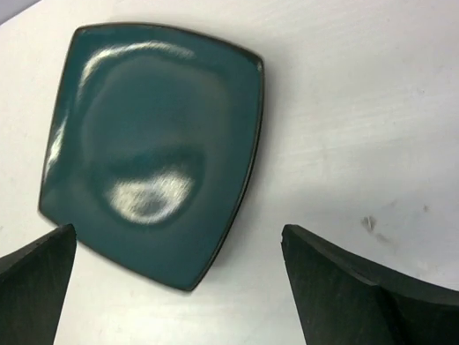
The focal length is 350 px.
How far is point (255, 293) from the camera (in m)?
0.244
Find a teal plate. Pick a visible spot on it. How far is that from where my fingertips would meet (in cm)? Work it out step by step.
Where the fingertips would meet: pixel (176, 234), depth ≈ 14.9 cm
Teal plate: pixel (156, 122), depth ≈ 25.8 cm
Forward = object depth - fingertip depth = 25.8 - 14.9 = 10.9 cm
Right of the fingertips ≈ -1.7 cm
Down from the fingertips ≈ -6.6 cm
Straight-line distance = √(forward² + right² + down²) = √(10.9² + (-1.7)² + (-6.6)²) = 12.9 cm
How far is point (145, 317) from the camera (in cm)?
28.8
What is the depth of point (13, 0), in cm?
33.7
